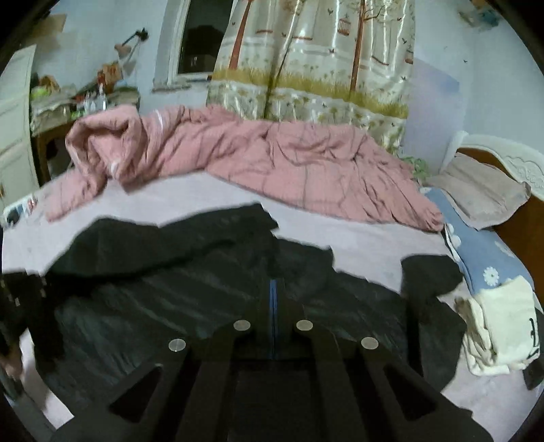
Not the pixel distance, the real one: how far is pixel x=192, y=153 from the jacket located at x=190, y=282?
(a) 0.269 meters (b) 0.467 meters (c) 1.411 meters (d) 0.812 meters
b
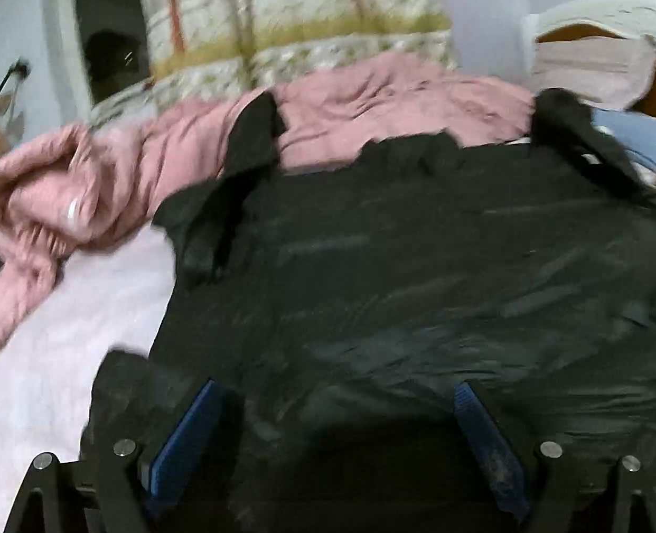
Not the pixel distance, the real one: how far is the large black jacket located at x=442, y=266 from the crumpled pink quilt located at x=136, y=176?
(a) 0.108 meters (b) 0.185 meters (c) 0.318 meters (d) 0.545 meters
d
